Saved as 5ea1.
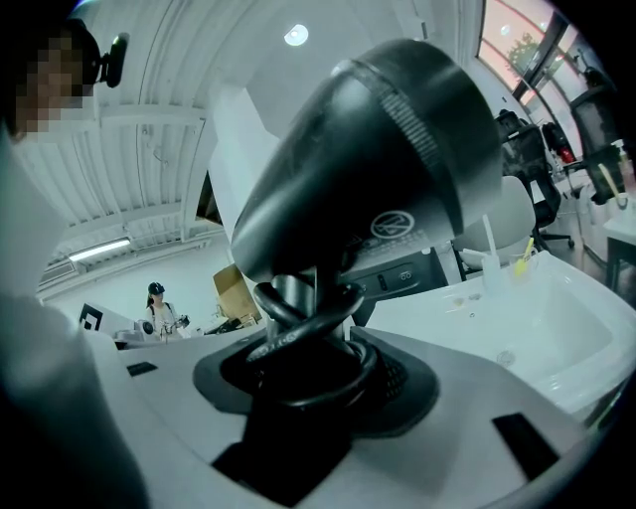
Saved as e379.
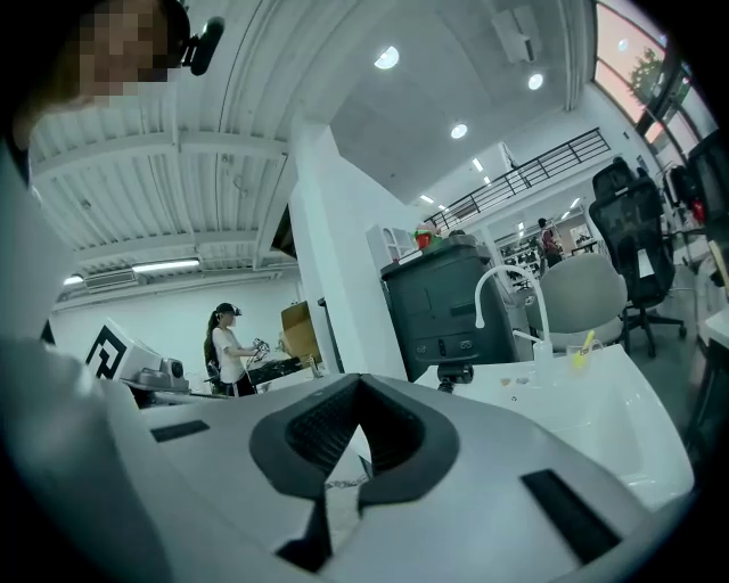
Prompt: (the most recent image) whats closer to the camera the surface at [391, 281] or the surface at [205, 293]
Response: the surface at [391, 281]

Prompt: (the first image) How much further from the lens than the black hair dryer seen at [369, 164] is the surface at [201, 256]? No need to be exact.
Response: It's 3.4 meters farther away.

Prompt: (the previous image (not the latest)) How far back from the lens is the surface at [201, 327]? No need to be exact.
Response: Around 1.2 meters.

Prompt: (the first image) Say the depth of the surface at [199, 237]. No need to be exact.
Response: 3.2 meters, roughly.

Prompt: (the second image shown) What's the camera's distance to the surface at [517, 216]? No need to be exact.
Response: It's about 3.8 meters away.

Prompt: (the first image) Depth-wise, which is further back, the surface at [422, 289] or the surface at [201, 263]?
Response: Farther: the surface at [201, 263]

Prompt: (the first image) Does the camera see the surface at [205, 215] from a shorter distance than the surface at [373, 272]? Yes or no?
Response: No

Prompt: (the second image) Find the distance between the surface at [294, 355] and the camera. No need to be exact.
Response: Close to 1.7 meters.

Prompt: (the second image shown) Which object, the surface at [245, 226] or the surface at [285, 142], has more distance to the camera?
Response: Farther: the surface at [245, 226]

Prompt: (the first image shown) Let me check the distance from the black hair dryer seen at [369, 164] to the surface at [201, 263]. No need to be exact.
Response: Best guess: 4.6 meters.

